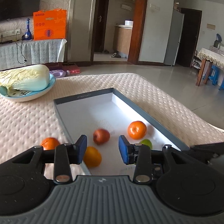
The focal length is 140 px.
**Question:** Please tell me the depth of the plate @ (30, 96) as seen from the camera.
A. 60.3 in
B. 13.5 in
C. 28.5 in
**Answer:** B

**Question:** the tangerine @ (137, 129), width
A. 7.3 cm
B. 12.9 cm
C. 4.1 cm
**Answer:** C

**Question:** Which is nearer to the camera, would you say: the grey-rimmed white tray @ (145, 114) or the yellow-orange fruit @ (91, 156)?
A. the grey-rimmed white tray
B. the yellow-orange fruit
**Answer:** B

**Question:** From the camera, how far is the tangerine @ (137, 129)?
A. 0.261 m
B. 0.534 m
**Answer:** A

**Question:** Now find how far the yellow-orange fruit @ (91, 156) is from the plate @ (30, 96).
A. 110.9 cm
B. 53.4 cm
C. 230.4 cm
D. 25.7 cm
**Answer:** D

